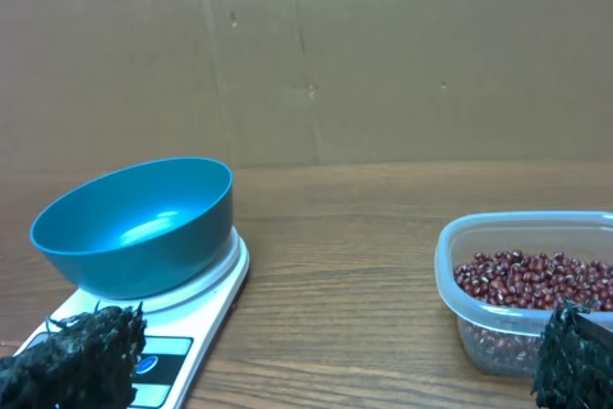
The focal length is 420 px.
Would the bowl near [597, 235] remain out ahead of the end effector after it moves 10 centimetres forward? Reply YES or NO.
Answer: YES.
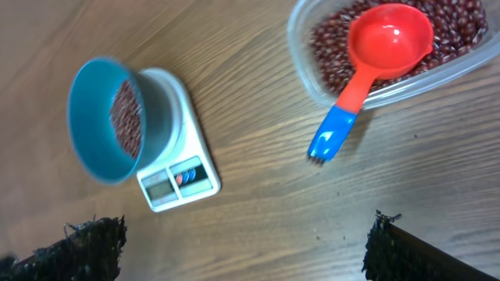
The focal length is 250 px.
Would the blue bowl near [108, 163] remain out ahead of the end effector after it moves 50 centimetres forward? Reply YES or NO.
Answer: NO.
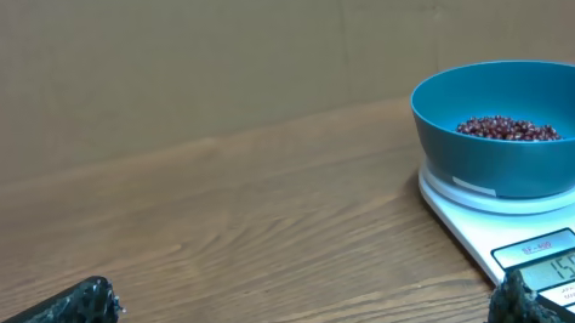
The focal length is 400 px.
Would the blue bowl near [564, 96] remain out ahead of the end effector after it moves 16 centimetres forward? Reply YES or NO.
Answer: YES.
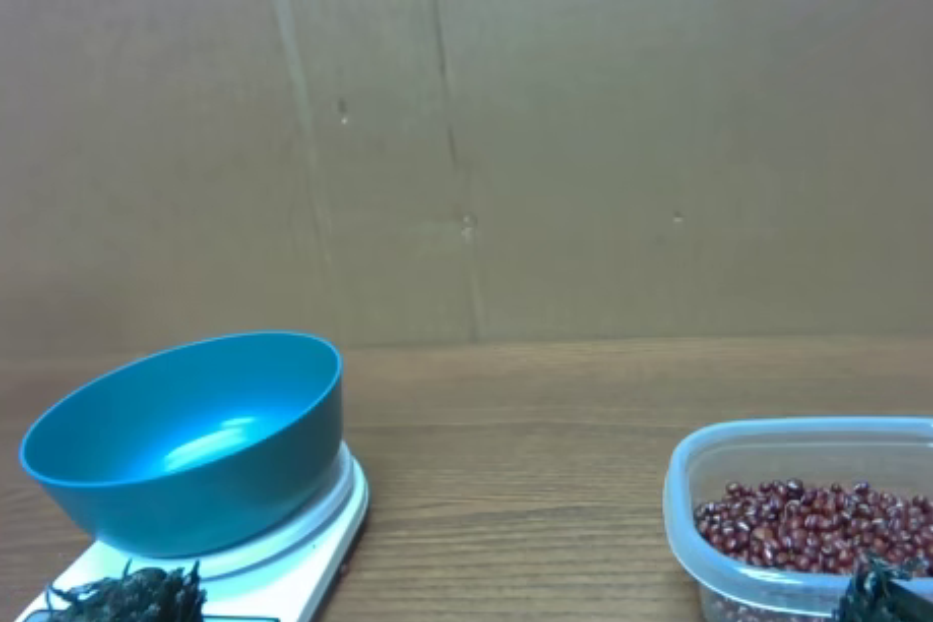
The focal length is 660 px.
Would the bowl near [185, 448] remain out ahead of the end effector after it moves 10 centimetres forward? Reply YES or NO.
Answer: YES.
